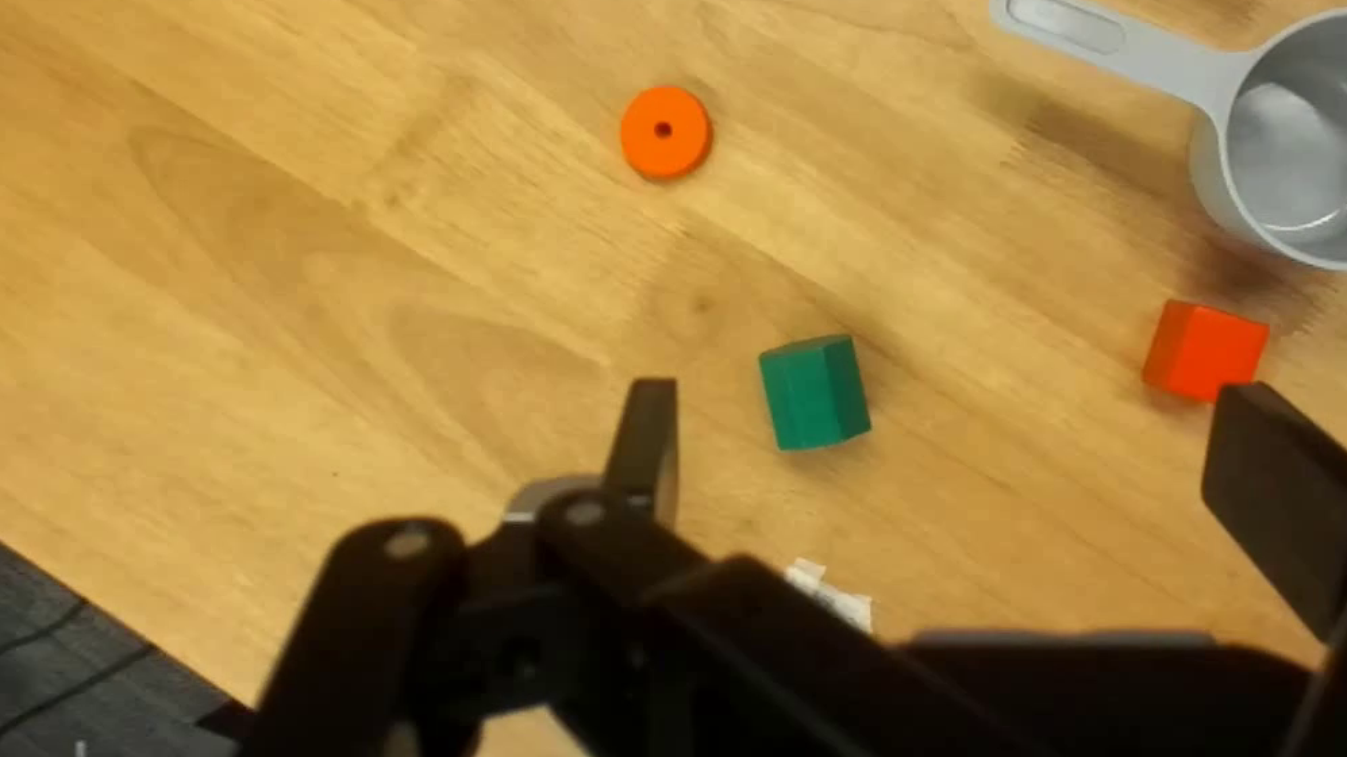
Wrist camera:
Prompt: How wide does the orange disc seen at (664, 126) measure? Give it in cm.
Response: 4 cm

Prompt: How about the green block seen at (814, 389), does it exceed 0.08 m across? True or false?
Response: false

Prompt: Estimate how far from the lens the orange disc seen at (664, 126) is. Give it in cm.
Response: 40 cm

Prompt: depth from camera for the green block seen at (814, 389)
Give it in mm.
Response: 370 mm

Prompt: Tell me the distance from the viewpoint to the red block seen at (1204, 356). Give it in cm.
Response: 36 cm

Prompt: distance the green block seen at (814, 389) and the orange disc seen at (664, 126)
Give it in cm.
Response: 12 cm

